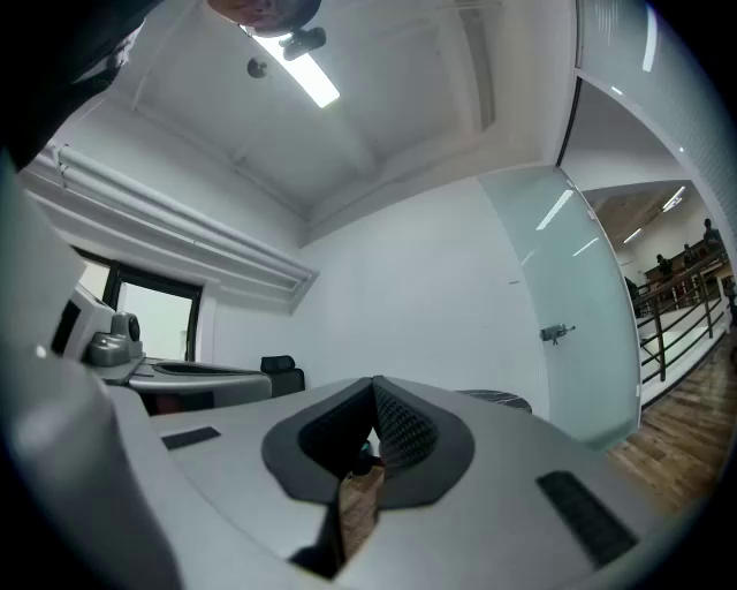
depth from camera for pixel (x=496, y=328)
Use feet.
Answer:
3.6 feet
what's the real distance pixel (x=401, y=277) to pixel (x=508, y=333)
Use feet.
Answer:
3.2 feet
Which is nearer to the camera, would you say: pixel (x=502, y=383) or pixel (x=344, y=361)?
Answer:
pixel (x=502, y=383)
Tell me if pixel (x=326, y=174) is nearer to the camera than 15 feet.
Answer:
yes
